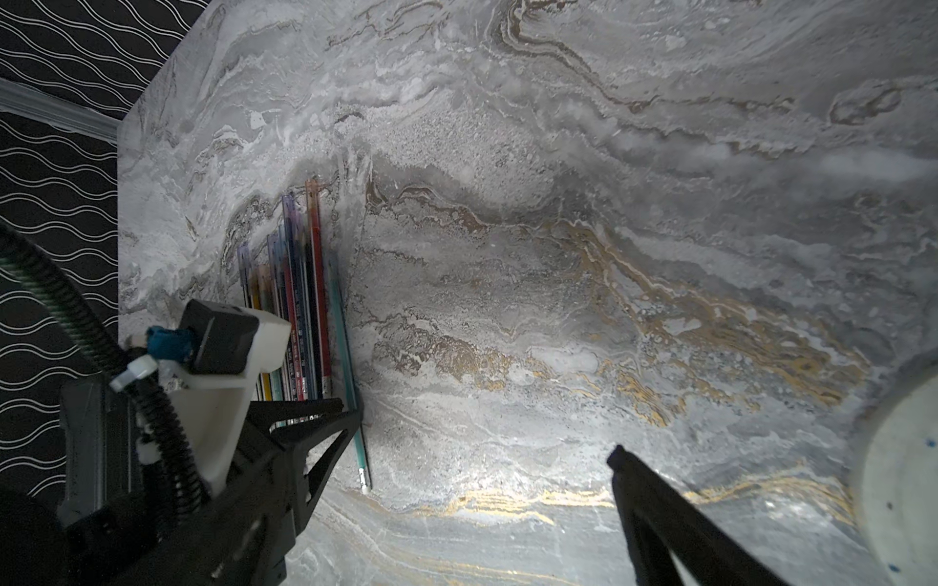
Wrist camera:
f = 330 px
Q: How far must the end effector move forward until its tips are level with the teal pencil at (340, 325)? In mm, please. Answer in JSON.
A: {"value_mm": 186}
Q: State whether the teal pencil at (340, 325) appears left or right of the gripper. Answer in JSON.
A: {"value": "left"}
